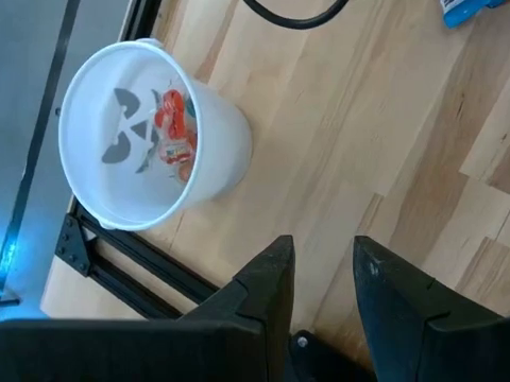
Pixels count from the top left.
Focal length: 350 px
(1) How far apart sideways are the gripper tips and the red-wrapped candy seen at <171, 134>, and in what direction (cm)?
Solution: 13 centimeters to the left.
